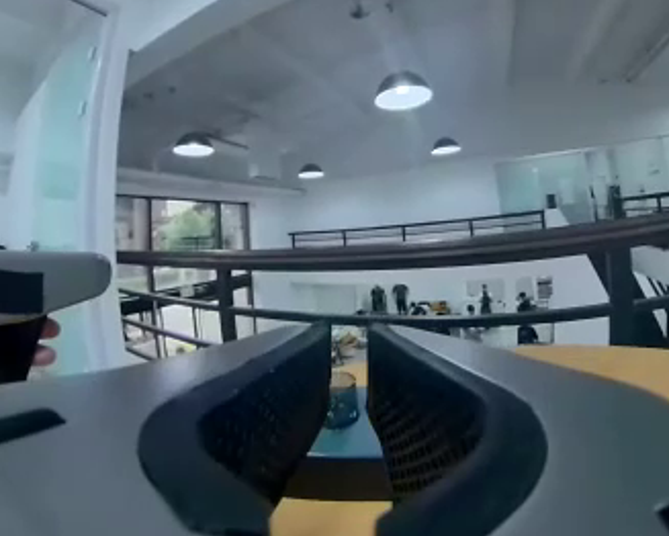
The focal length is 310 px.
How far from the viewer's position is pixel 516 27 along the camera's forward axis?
2801mm

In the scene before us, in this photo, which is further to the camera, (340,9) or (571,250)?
(340,9)

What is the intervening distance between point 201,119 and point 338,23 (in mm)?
3057

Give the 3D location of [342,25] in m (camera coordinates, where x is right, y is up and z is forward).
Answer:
(0.068, 2.717, 2.796)

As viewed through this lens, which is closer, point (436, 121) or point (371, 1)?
point (371, 1)

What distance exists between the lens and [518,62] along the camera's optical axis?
364.3 centimetres

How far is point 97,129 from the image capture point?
1255mm

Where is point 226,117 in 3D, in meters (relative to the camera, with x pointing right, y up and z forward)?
(-1.981, 2.573, 4.889)

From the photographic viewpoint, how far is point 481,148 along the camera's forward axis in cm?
510.9

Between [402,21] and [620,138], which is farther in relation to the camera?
[620,138]

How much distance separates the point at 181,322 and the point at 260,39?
490.9 cm

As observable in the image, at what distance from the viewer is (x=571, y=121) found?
169.35 inches

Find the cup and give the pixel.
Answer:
(342,393)

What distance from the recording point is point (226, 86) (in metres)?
3.967

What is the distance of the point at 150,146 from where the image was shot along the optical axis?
413.9 centimetres

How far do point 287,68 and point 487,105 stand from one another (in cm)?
379.5

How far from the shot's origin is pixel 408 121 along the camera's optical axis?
18.032 feet

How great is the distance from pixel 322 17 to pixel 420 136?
3.455 metres
